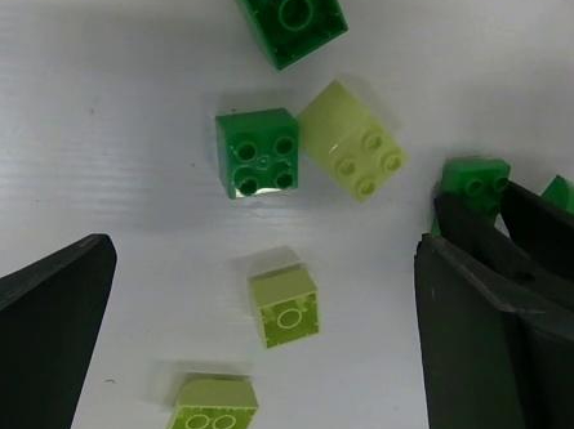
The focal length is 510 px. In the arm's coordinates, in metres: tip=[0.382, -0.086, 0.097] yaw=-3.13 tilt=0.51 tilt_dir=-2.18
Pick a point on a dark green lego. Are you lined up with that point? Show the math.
Dark green lego: at (288, 1)
Where the gripper would land: (194, 146)
Error right in the image ≈ 0.036 m
Error up in the image ≈ 0.061 m
Image right, in the arm's axes = (cos(yaw), sin(yaw)) = (cos(-3.13), sin(-3.13)) = (-1.000, -0.012)
Image up, in the arm's axes = (-sin(yaw), cos(yaw)) = (0.012, -1.000)
Move = error right × image right + error up × image up = 0.036 × (-1.000, -0.012) + 0.061 × (0.012, -1.000) = (-0.035, -0.061) m
Target = tip + move = (0.382, -0.086) + (-0.035, -0.061) = (0.347, -0.147) m
Distance to move = √((-0.035)² + (-0.061)²) = 0.070 m
Lined up (within 0.02 m)? 0.070 ≥ 0.02, so no
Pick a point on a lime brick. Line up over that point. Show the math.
Lime brick: at (346, 139)
Where the gripper would land: (194, 146)
Error right in the image ≈ 0.063 m
Error up in the image ≈ 0.003 m
Image right, in the arm's axes = (cos(yaw), sin(yaw)) = (cos(-3.13), sin(-3.13)) = (-1.000, -0.012)
Image up, in the arm's axes = (-sin(yaw), cos(yaw)) = (0.012, -1.000)
Move = error right × image right + error up × image up = 0.063 × (-1.000, -0.012) + 0.003 × (0.012, -1.000) = (-0.063, -0.004) m
Target = tip + move = (0.382, -0.086) + (-0.063, -0.004) = (0.319, -0.090) m
Distance to move = √((-0.063)² + (-0.004)²) = 0.063 m
Lined up to begin with (within 0.02 m)? 0.063 ≥ 0.02, so no
